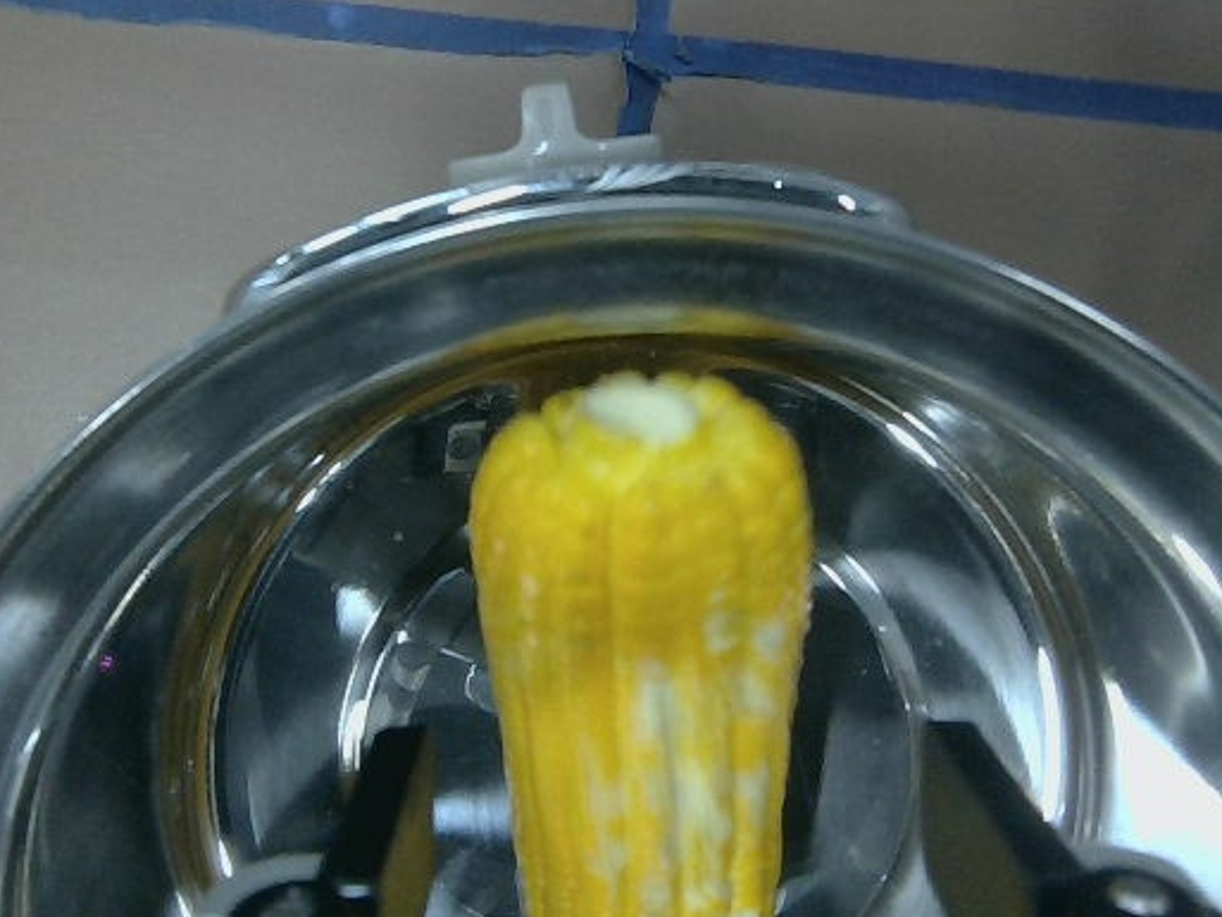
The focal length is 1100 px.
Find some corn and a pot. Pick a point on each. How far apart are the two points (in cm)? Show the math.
Corn: at (639, 527), depth ≈ 18.7 cm
Pot: at (1068, 563), depth ≈ 21.1 cm
Gap across the image ≈ 8.4 cm
Depth gap = 21.1 − 18.7 = 2.4 cm
Total distance = √(gap across the image² + depth gap²) = √(8.4² + 2.4²) = 8.7 cm
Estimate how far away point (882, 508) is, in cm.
24.1
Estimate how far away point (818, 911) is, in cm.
25.6
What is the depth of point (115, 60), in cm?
28.1
